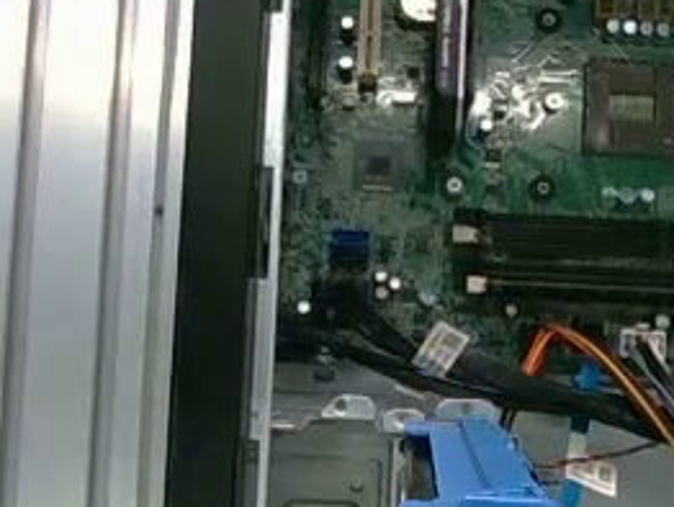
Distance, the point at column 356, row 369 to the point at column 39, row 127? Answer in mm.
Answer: 180 mm
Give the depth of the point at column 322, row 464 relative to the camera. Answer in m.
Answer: 0.443 m
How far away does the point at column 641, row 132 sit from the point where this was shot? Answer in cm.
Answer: 43.9 cm
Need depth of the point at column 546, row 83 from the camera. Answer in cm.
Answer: 44.6 cm
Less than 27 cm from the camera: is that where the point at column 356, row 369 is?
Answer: nope
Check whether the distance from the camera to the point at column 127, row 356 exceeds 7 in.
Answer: yep
